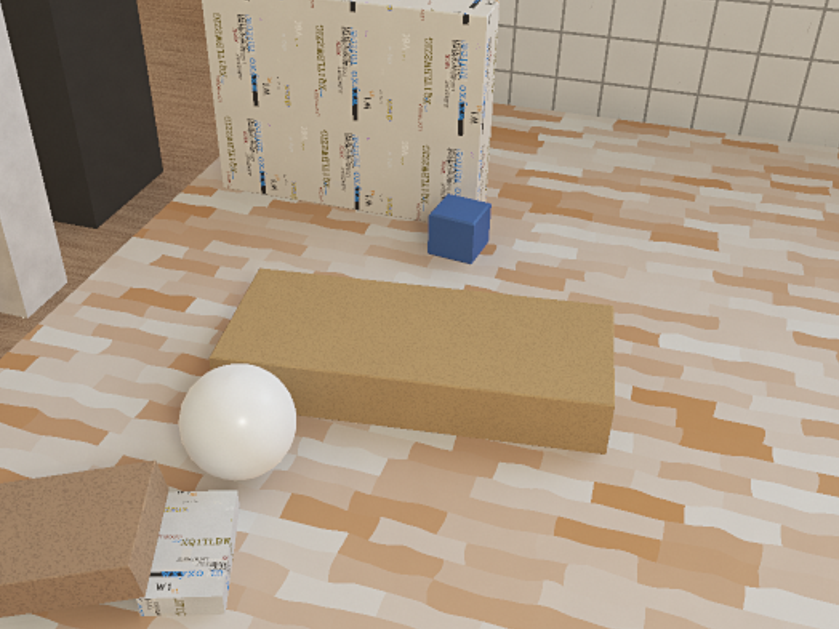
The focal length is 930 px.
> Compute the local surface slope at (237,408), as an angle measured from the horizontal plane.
36 deg
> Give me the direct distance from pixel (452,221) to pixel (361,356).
15.9cm
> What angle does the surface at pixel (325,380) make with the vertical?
1 deg
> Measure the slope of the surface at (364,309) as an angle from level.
0 deg
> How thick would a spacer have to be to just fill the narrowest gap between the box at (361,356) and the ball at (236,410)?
1.1cm
